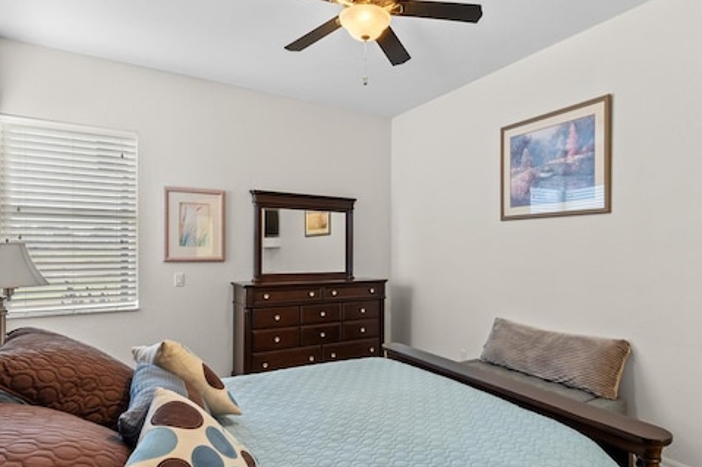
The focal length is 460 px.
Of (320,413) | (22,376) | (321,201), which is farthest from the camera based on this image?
(321,201)

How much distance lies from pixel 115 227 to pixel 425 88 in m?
2.83

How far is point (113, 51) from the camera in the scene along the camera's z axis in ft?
11.7

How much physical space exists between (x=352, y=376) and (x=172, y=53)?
9.11ft

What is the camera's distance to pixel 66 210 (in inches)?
143

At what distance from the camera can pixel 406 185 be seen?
479 centimetres

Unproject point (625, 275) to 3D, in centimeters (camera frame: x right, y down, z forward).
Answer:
(170, 26, 271)

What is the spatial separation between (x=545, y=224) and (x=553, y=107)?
840 millimetres

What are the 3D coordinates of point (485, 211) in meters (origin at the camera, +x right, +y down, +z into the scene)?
(1.14, -0.18, 3.78)

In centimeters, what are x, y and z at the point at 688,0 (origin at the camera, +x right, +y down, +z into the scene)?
(187, -129, 244)

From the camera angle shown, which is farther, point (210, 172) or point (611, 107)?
point (210, 172)

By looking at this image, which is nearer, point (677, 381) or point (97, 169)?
point (677, 381)

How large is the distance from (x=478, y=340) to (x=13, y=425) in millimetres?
3338

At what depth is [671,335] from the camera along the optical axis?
2.46 m

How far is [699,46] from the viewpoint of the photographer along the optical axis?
239 centimetres

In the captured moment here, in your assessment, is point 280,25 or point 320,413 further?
point 280,25

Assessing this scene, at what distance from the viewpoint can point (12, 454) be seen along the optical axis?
2.96ft

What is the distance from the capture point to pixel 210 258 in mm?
4079

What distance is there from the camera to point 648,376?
2563 mm

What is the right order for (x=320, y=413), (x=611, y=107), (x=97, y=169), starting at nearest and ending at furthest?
1. (x=320, y=413)
2. (x=611, y=107)
3. (x=97, y=169)

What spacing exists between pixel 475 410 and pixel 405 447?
421 mm

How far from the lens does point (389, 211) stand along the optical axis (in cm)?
501

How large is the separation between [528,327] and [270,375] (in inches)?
76.8
